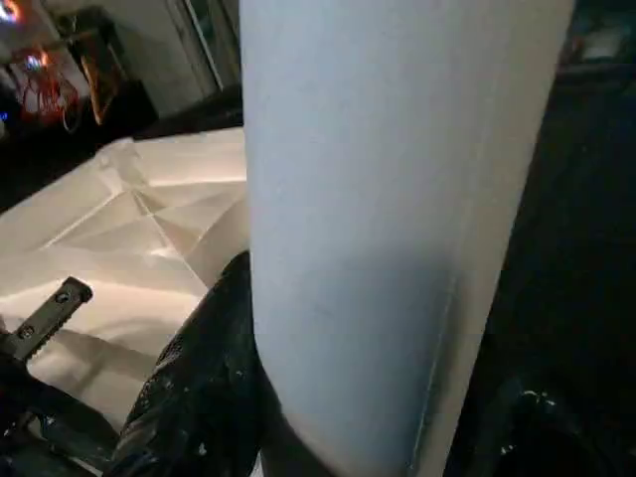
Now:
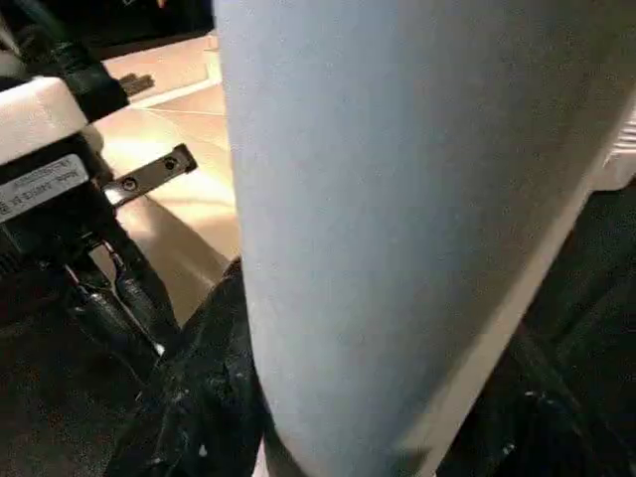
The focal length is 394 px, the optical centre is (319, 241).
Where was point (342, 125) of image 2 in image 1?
out of view
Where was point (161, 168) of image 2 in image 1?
[54, 306]
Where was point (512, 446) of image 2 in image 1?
on the gripper
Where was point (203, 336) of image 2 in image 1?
on the gripper
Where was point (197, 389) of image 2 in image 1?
on the gripper
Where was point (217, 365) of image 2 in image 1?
on the gripper
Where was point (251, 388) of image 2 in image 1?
on the gripper
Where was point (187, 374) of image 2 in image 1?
on the gripper
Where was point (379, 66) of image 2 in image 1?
out of view
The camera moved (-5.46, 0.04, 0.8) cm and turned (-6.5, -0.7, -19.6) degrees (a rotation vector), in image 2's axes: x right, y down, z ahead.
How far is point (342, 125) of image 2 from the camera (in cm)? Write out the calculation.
In image 1: out of view, so can't triangulate
Depth by eye ≈ 4.2 cm
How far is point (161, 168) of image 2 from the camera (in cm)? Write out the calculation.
In image 1: (54, 306)
Lens distortion: small
With the camera's turn undone = (54, 306) rotated by (6.5, 0.7, 19.6) degrees = (62, 171)
Parallax in x = 62 - 161 = -99 px
Pixels from centre = 62 - 319 = -257 px
Depth = (focal length * move right - pixels from centre * move ahead) / parallax = (394 * (-5.46) - (-257) * 0.8) / (-99) = (-2151.24 - (-205.6)) / (-99) = -1945.64 / (-99) = 19.7 cm
